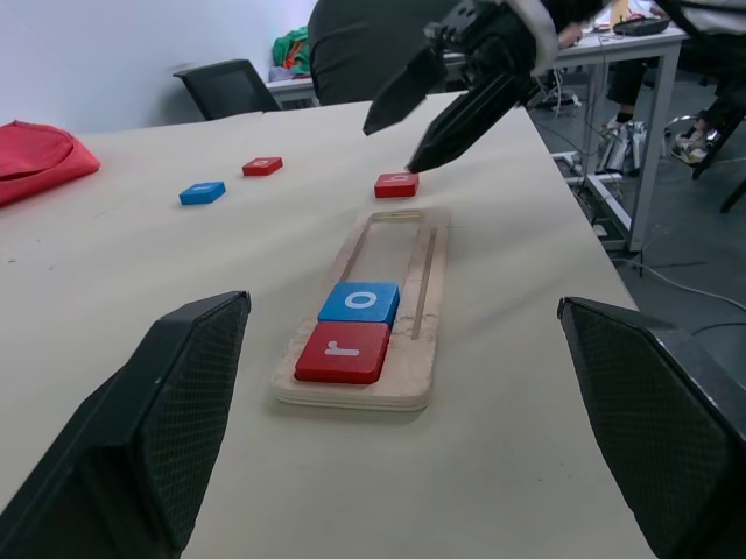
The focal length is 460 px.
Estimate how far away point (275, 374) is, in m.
0.165
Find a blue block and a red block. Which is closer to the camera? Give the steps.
Blue block: at (353, 302), depth ≈ 19.1 cm
Red block: at (262, 165), depth ≈ 42.1 cm
Comparison: 19.1 < 42.1
Answer: blue block
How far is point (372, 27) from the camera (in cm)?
93.9
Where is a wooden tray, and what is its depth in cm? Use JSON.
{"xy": [402, 387], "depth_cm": 15.2}
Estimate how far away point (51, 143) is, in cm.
49.2
